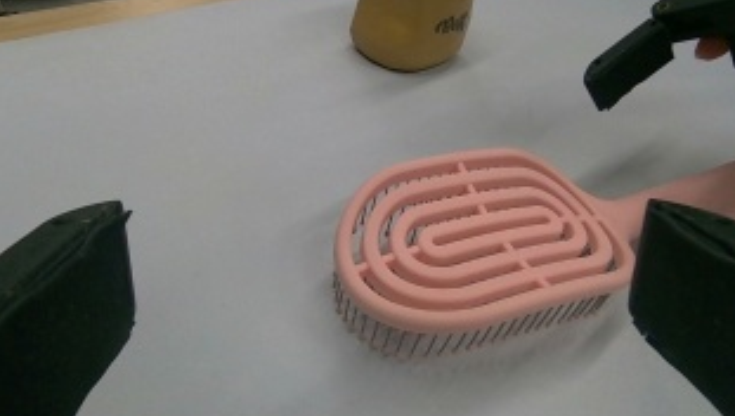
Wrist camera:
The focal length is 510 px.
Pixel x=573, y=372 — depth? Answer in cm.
19.3
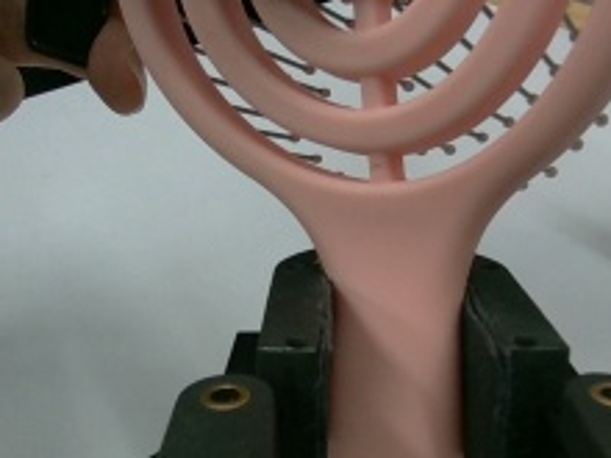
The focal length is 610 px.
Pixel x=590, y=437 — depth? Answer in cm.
5.8
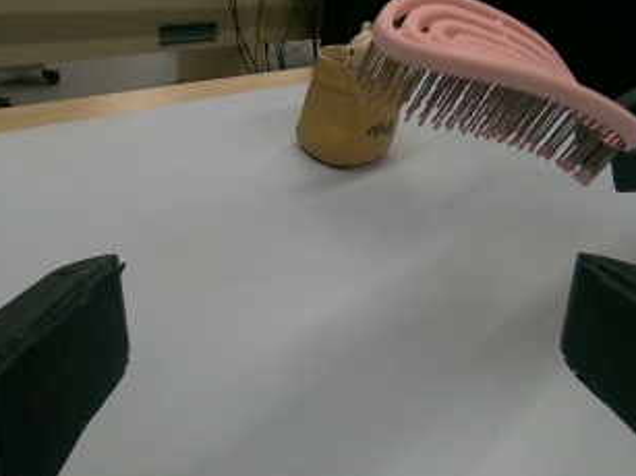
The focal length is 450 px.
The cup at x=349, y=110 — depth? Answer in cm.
33.7
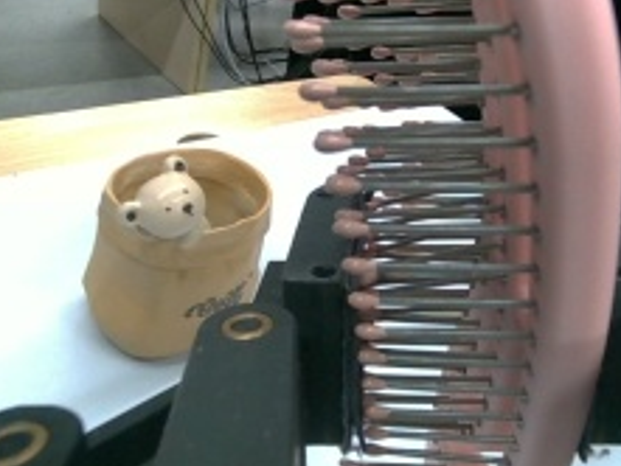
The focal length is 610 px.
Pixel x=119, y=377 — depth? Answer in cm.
30.0
